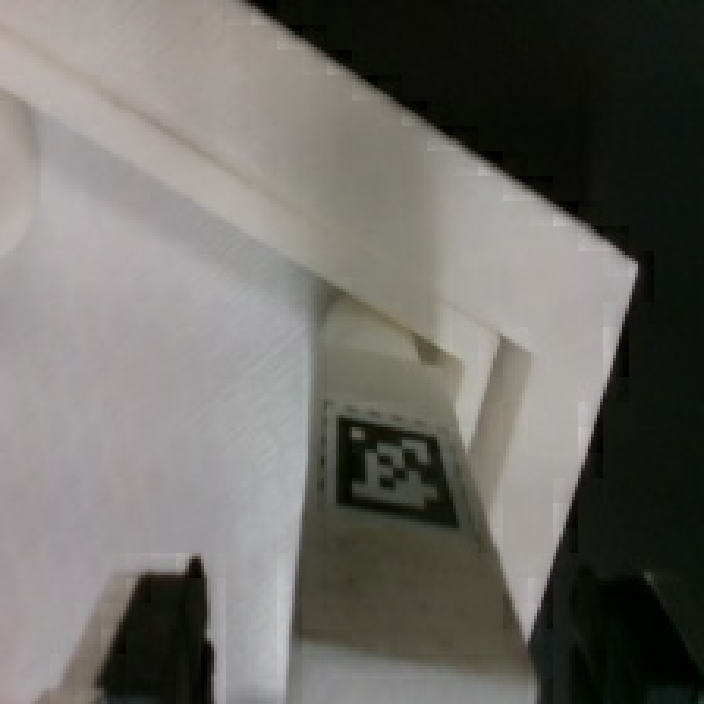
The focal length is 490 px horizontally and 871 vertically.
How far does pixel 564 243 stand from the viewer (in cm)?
12.6

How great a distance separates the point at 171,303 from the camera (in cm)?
15.1

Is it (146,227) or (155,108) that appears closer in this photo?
(155,108)

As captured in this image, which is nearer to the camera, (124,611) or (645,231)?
(124,611)

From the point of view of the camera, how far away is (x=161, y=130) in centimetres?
11.7

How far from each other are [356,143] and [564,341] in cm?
6.2

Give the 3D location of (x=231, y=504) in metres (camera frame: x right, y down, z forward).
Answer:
(-0.042, 0.029, 0.164)

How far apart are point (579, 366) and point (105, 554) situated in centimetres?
15.1

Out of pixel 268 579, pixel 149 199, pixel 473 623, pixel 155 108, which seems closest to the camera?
pixel 473 623

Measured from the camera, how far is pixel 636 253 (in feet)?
0.506

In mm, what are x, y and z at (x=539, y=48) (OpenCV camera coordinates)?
(52, -48, 142)

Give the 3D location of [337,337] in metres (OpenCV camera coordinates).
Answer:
(-0.005, -0.001, 0.138)

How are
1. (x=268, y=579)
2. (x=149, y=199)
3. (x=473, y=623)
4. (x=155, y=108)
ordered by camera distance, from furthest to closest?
(x=268, y=579) > (x=149, y=199) > (x=155, y=108) > (x=473, y=623)

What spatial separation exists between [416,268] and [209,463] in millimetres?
80

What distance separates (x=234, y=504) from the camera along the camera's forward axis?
16.4 centimetres

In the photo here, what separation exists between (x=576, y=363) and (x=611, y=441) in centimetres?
4.6

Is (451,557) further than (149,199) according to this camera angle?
No

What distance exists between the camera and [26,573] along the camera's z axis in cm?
16.6

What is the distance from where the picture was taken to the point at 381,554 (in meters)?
0.075

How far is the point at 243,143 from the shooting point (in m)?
0.118

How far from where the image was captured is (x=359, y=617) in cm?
6.5

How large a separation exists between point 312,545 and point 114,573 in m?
0.123

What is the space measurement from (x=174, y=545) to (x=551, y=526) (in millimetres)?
119
